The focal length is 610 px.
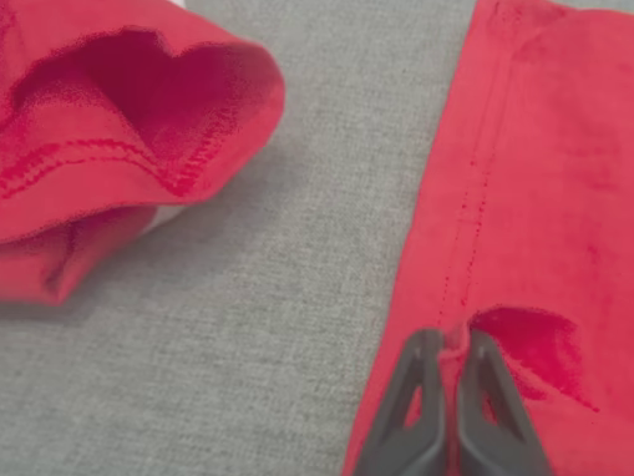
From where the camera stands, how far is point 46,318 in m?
0.151

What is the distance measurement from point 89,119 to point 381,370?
3.16 inches

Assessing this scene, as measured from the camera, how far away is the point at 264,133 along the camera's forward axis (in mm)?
156

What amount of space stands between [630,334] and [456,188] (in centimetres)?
5.9

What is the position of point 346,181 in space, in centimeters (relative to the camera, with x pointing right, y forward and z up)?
(0.9, 17.1, 1.5)

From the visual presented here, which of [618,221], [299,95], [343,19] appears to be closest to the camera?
[618,221]

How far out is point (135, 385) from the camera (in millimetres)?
136

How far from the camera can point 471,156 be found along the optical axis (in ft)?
0.555

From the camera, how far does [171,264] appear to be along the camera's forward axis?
156 mm

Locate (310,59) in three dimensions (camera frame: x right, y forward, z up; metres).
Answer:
(-0.001, 0.218, 0.060)

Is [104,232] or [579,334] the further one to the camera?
[104,232]

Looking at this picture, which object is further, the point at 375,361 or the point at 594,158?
the point at 594,158

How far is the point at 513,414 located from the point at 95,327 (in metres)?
0.101

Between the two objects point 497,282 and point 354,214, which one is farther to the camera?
point 354,214

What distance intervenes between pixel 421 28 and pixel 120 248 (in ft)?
0.447

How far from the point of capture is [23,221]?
136 mm

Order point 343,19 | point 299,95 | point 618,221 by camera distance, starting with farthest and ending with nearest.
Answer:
1. point 343,19
2. point 299,95
3. point 618,221

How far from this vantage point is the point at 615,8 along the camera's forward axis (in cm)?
24.4

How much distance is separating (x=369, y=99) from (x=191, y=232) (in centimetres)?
7.2

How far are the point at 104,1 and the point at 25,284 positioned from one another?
0.061 m

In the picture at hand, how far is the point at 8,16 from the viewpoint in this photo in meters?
0.145

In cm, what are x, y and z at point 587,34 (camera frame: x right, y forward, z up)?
(8.8, 19.4, 6.8)

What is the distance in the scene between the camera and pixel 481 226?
15.0cm
